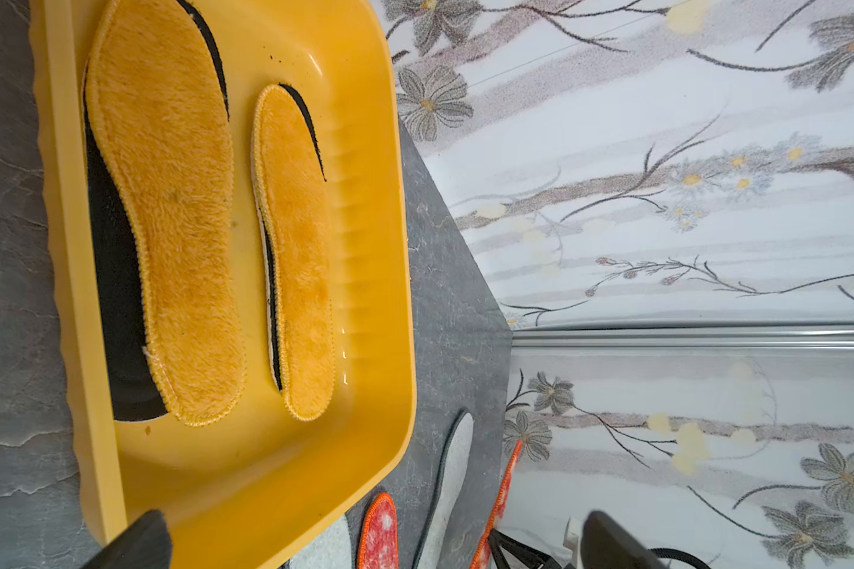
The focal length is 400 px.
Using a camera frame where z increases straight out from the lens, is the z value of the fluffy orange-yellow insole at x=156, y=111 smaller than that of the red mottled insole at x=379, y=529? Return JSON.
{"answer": "yes"}

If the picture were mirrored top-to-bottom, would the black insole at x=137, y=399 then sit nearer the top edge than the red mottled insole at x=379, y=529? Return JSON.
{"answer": "no"}

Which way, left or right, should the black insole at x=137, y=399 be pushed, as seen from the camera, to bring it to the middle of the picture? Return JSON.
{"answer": "right"}

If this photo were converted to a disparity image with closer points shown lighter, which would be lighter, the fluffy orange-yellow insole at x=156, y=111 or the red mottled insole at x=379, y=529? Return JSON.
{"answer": "the fluffy orange-yellow insole"}

